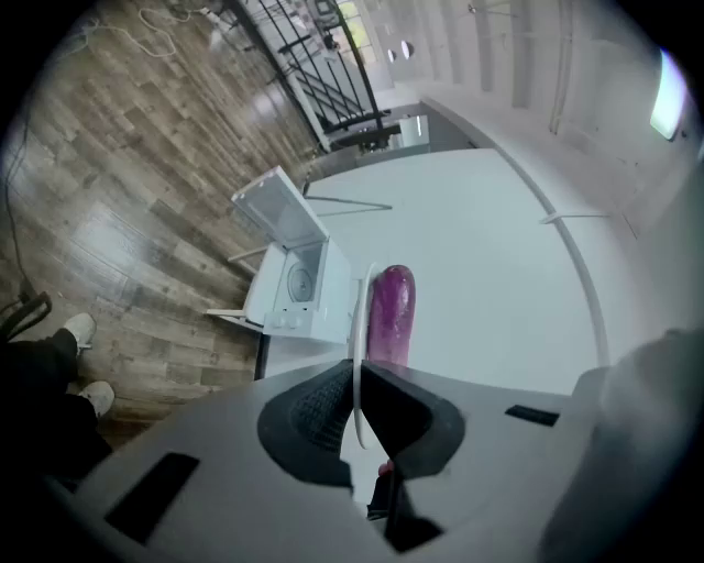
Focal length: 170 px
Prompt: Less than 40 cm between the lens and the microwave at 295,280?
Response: no

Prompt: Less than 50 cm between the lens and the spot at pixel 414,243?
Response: no

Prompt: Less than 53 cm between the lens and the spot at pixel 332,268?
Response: no

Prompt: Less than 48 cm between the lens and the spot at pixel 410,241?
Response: no

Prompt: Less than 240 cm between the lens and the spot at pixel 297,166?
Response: yes

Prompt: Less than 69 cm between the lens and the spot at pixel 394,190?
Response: no

